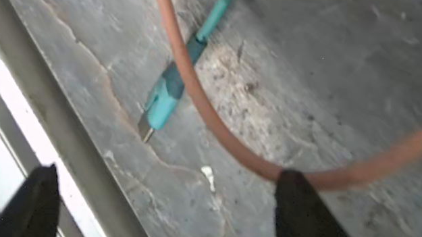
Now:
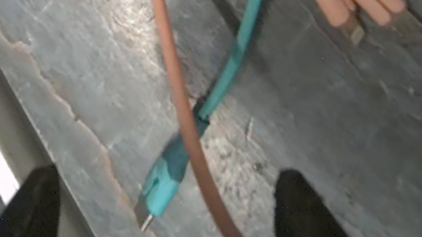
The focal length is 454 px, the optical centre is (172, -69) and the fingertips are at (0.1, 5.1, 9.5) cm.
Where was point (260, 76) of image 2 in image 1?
[253, 3]
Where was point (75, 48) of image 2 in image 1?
out of view
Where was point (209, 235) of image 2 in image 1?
[203, 150]
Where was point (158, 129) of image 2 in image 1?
[154, 51]
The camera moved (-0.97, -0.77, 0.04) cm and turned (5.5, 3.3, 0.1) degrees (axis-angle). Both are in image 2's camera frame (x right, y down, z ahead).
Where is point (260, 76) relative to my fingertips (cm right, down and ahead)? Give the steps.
Match in image 1: (253, 3)
Lens distortion: small
Corrected for the turn = (253, 3) rotated by (-5.5, -3.3, -0.1) degrees = (228, 48)
Disparity in x = 228 - 260 = -32 px
Pixels from centre = 228 - 172 = 56 px
Depth = (focal length · move right - pixels from centre · move ahead) / disparity = (454 · (-0.97) - 56 · 0.04) / (-32) = (-440.38 - 2.24) / (-32) = -442.62 / (-32) = 13.8 cm
Right of the camera ≈ 2.7 cm
Down from the camera ≈ 4.1 cm
Offset = (right, down, depth) - fingertips = (2.7, 4.1, 13.8) - (0.1, 5.1, 9.5) = (2.6, -1.0, 4.3) cm
Would the fingertips close on that exact spot? no
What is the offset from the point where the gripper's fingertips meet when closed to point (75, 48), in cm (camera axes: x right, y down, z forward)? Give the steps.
Match in image 1: out of view, so can't triangulate
Estimated depth ≈ 14.8 cm
Right of the camera ≈ -3.1 cm
Down from the camera ≈ 3.6 cm
Offset = (right, down, depth) - fingertips = (-3.1, 3.6, 14.8) - (0.1, 5.1, 9.5) = (-3.2, -1.5, 5.3) cm
Would the fingertips close on that exact spot? no
